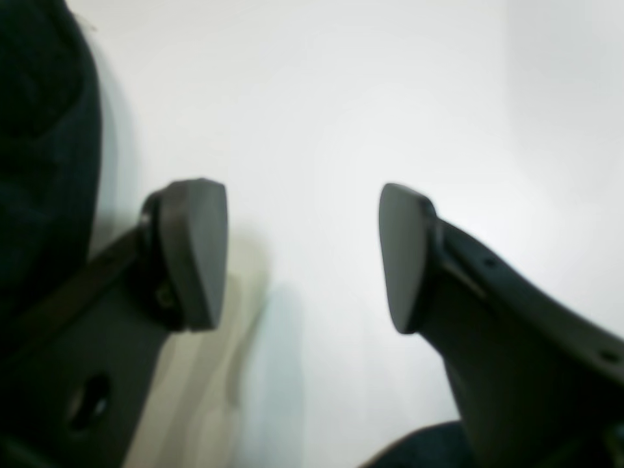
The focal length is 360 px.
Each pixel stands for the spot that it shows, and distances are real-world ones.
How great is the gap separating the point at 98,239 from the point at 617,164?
0.964 ft

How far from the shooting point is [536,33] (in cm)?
23.4

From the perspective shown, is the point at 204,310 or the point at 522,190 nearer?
the point at 204,310

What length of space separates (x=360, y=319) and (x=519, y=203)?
0.115m

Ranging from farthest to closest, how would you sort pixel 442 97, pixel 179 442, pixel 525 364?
1. pixel 442 97
2. pixel 179 442
3. pixel 525 364

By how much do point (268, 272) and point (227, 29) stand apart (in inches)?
4.85

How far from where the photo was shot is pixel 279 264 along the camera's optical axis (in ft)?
0.526

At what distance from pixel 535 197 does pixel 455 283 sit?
167 millimetres

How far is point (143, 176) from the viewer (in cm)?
15.2

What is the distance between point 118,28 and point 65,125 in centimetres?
6.6

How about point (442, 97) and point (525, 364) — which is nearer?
point (525, 364)

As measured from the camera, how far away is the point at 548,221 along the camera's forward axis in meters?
0.205

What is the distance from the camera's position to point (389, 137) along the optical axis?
18.9cm

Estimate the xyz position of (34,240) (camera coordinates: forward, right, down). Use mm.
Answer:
(117, -94, 2)

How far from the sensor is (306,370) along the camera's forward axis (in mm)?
154

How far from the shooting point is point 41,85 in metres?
0.130

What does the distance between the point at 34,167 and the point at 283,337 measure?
4.48 inches

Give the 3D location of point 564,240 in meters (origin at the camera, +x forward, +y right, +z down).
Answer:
(0.206, 0.143, 0.004)

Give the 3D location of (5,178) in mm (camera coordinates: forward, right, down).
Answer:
(119, -105, -19)

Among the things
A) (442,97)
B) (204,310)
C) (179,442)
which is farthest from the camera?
(442,97)

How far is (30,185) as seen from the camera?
120mm

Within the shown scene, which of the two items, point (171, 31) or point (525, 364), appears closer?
point (525, 364)

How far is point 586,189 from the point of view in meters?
0.217
